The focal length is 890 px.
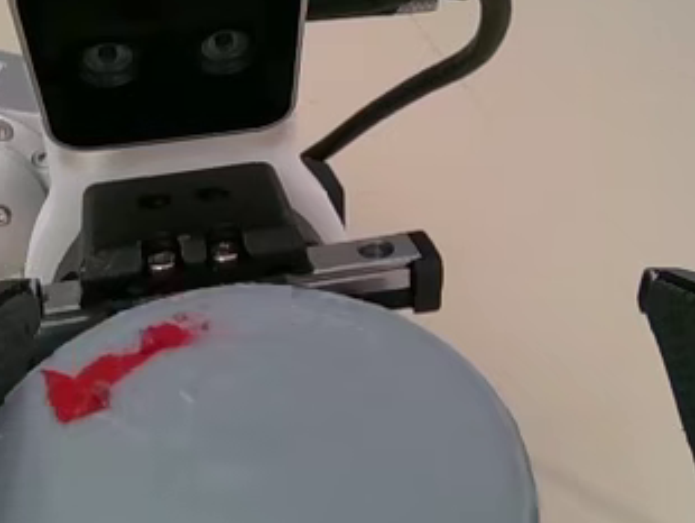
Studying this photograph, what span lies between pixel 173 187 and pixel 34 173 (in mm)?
78

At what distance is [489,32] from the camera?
169mm

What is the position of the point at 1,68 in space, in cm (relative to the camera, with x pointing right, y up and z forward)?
(-9.1, 5.1, 22.7)

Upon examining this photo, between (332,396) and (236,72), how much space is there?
7.2 cm

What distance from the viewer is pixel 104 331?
0.08m

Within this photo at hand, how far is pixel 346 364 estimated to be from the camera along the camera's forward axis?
3.19 inches

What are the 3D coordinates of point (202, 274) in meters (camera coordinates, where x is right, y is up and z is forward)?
(-0.022, -0.002, 0.134)

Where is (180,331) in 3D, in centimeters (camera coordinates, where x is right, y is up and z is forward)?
(-1.6, -0.6, 8.4)

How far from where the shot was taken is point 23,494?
0.07 metres

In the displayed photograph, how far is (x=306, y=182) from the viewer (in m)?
0.16

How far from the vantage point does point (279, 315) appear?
8.6cm

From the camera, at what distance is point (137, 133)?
0.14 metres

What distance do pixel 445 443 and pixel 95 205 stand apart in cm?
8.9

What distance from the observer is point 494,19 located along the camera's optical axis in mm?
164

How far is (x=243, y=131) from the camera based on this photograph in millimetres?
149
